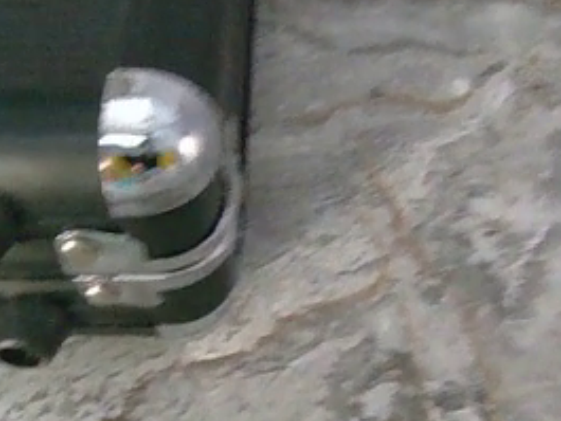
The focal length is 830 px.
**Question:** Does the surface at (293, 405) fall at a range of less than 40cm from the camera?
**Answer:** yes

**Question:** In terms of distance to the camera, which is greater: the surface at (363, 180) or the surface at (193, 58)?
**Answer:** the surface at (363, 180)

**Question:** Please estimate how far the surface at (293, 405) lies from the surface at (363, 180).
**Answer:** ~5.6cm

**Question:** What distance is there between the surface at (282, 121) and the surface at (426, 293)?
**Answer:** ~5.7cm

